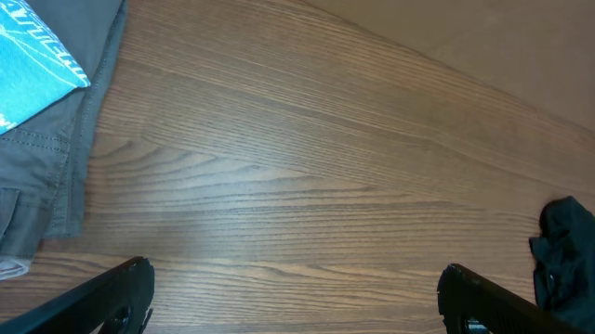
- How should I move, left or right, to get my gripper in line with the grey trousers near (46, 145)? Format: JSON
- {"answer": "left"}
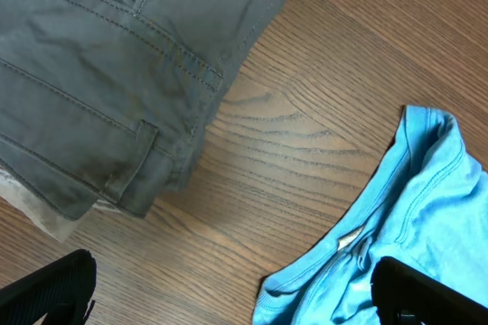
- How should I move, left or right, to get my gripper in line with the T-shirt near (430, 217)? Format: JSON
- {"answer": "right"}
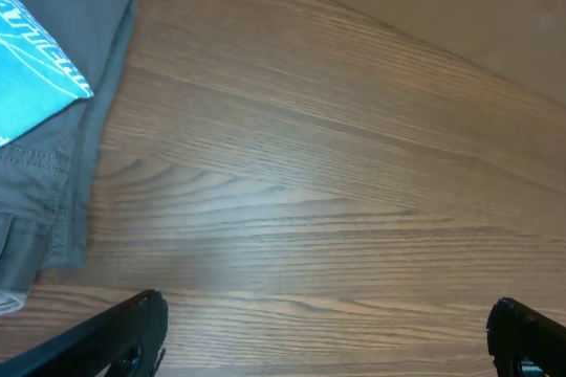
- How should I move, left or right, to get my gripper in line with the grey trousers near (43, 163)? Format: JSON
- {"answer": "left"}
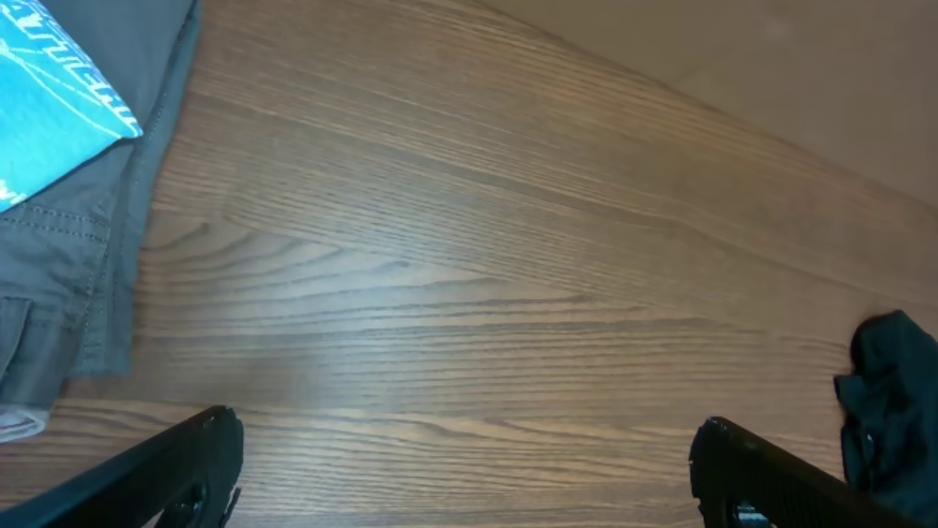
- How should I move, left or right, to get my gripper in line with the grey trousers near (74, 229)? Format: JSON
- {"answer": "left"}
